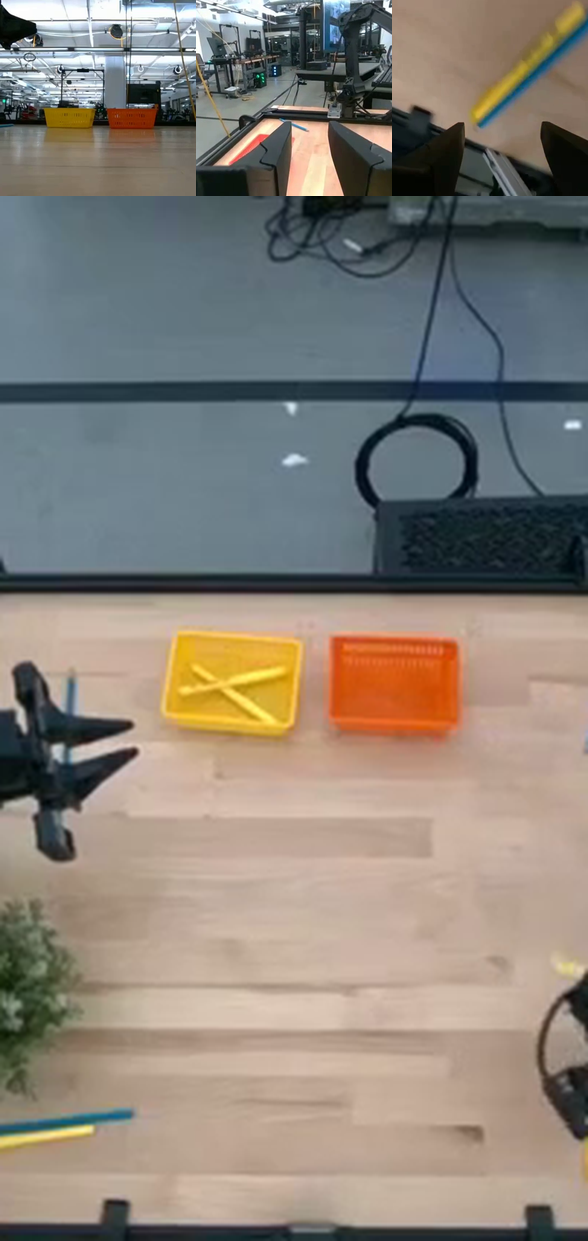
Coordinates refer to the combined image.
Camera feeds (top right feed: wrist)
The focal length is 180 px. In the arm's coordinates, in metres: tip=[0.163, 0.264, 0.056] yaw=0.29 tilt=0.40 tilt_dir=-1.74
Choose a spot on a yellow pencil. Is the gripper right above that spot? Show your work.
Yellow pencil: pixel (529, 69)
Where the gripper would land: (511, 71)
Error right in the image ≈ 0.015 m
Error up in the image ≈ 0.004 m
Image right, in the arm's axes = (cos(yaw), sin(yaw)) = (cos(0.29), sin(0.29)) = (0.958, 0.286)
Image up, in the arm's axes = (-sin(yaw), cos(yaw)) = (-0.286, 0.958)
Move = error right · image right + error up · image up = 0.015 · (0.958, 0.286) + 0.004 · (-0.286, 0.958) = (0.013, 0.008) m
Goal = tip + move = (0.163, 0.264) + (0.013, 0.008) = (0.176, 0.272) m
Distance to move = √(0.013² + 0.008²) = 0.015 m
Lined up (within 0.02 m)? 0.015 < 0.02, so yes
